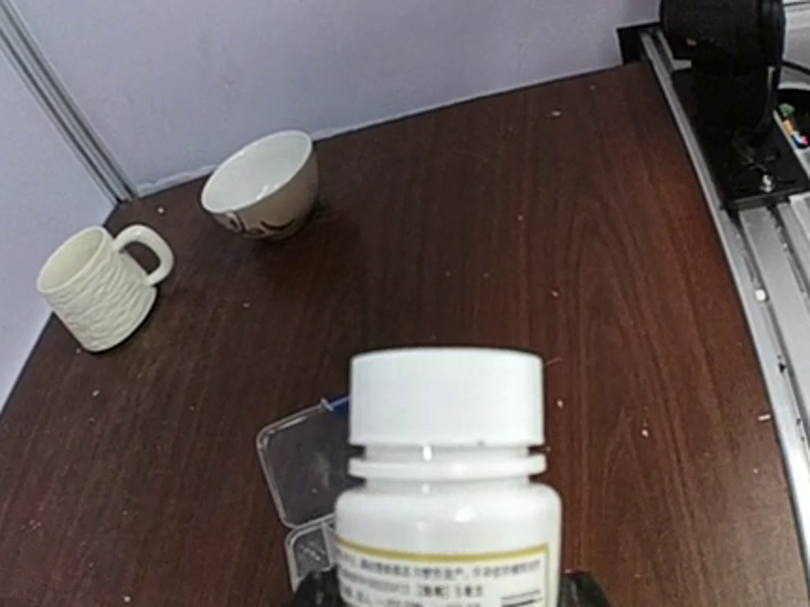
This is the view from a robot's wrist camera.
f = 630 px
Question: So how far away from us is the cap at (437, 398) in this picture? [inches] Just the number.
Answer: 3.2

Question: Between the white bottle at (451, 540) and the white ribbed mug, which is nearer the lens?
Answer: white bottle

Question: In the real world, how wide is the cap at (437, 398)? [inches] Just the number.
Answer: 0.5

